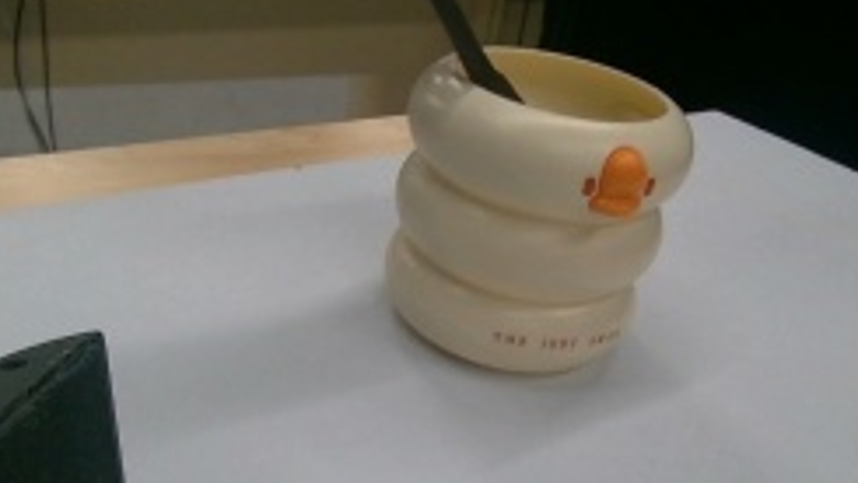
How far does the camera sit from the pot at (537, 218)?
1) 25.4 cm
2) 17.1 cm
1)
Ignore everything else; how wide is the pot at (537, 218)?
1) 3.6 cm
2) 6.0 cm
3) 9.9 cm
3)
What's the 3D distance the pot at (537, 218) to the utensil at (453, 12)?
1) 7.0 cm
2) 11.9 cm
1)
